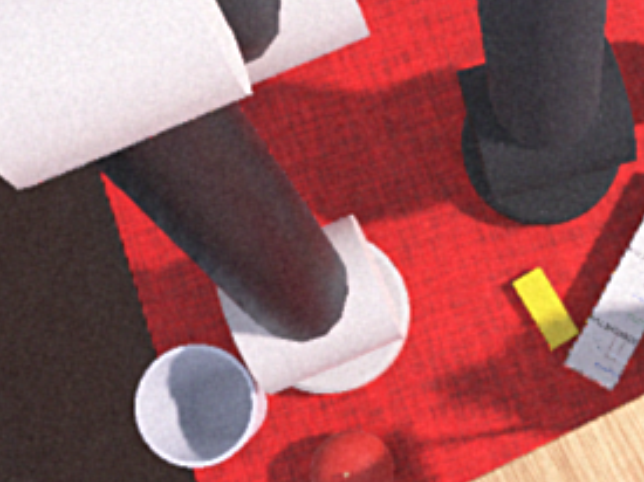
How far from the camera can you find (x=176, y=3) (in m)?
0.544

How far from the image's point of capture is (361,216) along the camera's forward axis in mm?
1093

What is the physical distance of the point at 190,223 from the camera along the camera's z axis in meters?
0.706

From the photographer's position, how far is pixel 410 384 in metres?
1.071

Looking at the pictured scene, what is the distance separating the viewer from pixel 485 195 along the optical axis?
1047mm

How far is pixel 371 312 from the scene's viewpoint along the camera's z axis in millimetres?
932

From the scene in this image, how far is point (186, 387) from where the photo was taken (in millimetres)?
1066
